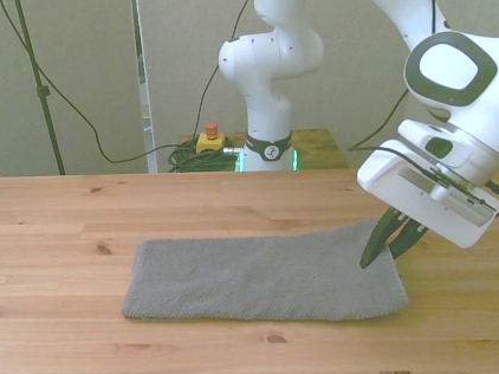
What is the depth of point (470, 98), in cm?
55.7
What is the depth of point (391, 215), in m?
0.623
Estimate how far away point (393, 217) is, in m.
0.624
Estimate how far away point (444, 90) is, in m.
0.569
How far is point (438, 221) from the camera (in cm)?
62.1
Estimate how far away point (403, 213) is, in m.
0.622
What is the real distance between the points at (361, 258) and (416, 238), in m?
0.079
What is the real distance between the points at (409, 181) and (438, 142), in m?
0.061
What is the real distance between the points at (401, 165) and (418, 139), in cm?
3.9
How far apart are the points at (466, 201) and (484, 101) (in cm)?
13.5
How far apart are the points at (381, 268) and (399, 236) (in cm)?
5.2
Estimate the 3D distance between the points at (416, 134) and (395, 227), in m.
0.136
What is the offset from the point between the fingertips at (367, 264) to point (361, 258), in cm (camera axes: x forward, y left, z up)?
-0.8, 1.2, 1.0
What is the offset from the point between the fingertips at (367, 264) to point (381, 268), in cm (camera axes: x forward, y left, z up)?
-1.0, -1.7, -0.4
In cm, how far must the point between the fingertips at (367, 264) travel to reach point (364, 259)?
2.2
